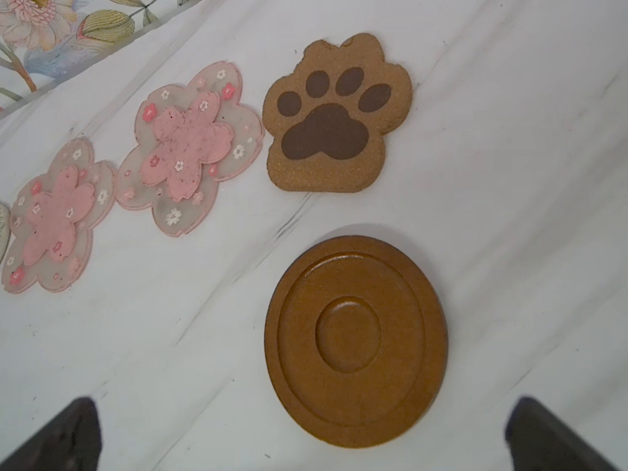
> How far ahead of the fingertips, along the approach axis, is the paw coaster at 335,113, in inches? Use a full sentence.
The forward offset of the paw coaster at 335,113 from the gripper's fingertips along the tool axis is 9.1 in.
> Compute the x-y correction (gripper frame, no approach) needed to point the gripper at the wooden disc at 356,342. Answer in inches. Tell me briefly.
You'd move 1.4 in right and 3.8 in down.
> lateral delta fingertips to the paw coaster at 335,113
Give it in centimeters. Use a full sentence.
Lining my fingers up with the paw coaster at 335,113 takes a sideways move of 3.0 cm right.
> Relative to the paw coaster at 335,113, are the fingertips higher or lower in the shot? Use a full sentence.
In the shot, the fingertips appear lower than the paw coaster at 335,113.
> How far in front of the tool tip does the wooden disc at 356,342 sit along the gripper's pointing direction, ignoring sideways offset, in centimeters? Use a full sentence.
To be level with the wooden disc at 356,342, the gripper must still advance 11.5 cm.
